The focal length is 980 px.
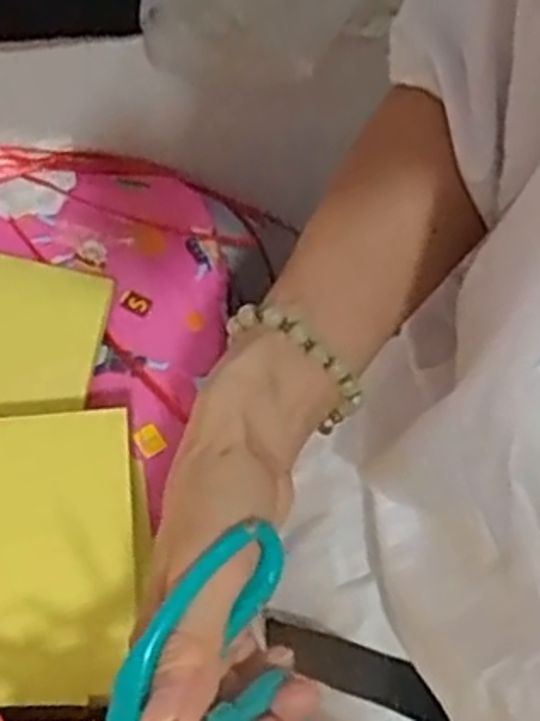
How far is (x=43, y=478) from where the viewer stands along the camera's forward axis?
1.798ft

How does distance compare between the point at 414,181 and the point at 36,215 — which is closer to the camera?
the point at 414,181

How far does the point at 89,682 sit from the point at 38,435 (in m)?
0.14

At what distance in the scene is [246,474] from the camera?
1.050 ft

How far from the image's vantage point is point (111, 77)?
0.68m

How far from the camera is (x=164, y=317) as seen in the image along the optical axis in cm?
71.1

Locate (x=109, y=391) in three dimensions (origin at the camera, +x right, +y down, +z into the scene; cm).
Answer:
(-11.2, 2.2, 68.2)

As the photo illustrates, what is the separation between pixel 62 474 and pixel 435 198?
26.0cm

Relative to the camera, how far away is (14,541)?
0.53 m

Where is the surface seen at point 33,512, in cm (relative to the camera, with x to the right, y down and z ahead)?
(-13.3, 8.5, 53.8)

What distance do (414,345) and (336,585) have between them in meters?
0.12

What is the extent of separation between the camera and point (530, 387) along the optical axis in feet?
0.87

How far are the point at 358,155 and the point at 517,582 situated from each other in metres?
0.19

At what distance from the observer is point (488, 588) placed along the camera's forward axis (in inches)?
13.96

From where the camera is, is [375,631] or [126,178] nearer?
[375,631]

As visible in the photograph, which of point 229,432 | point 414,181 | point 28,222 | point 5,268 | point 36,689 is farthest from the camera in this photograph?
point 28,222

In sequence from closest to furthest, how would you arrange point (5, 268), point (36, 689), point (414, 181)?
1. point (414, 181)
2. point (36, 689)
3. point (5, 268)

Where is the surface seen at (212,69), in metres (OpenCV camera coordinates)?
(-0.038, -0.183, 0.654)

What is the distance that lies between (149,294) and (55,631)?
28.6 cm

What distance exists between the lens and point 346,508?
48.0 cm

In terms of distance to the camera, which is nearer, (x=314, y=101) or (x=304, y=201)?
(x=314, y=101)

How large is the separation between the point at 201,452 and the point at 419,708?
7.04 inches

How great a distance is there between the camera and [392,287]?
1.343 feet
